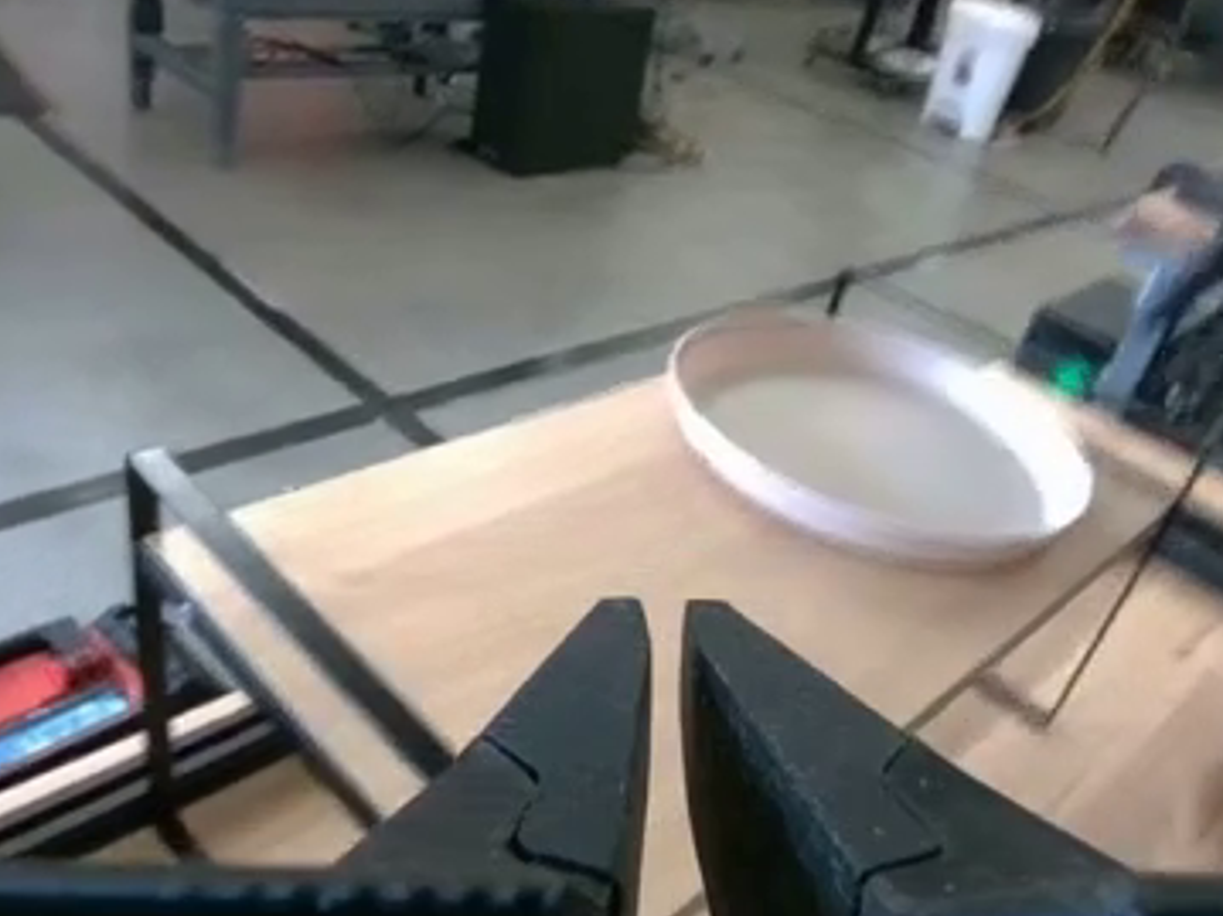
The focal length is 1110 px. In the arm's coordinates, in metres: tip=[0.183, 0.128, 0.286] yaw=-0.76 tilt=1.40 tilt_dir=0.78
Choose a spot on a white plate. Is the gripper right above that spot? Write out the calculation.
White plate: pixel (880, 440)
Where the gripper would land: below the image
Offset right in the image ≈ 0.156 m
Offset up in the image ≈ 0.355 m
Image right, in the arm's axes = (cos(yaw), sin(yaw)) = (cos(-0.76), sin(-0.76)) = (0.725, -0.689)
Image up, in the arm's axes = (-sin(yaw), cos(yaw)) = (0.689, 0.725)
Move = offset right × image right + offset up × image up = 0.156 × (0.725, -0.689) + 0.355 × (0.689, 0.725) = (0.358, 0.150) m
Goal = tip + move = (0.183, 0.128) + (0.358, 0.150) = (0.541, 0.278) m
Length of the move = √(0.358² + 0.150²) = 0.388 m
Lined up (within 0.02 m)? 0.388 ≥ 0.02, so no
